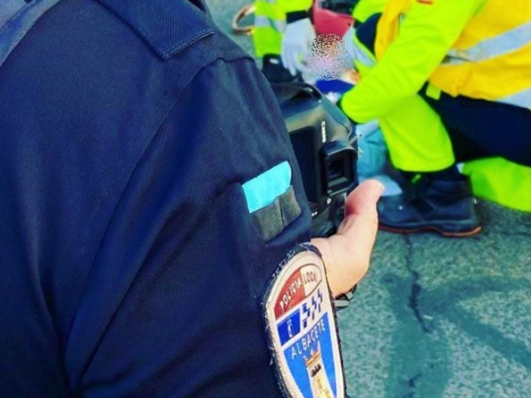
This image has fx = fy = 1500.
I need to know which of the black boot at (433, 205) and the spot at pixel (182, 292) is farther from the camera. the black boot at (433, 205)
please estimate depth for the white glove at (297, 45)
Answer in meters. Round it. approximately 4.42 meters
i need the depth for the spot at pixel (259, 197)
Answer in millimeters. approximately 1976 millimeters
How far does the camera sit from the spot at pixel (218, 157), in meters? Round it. approximately 1.95 meters
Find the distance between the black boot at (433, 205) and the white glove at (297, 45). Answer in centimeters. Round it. approximately 77 centimeters
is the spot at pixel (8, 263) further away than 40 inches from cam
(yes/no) yes
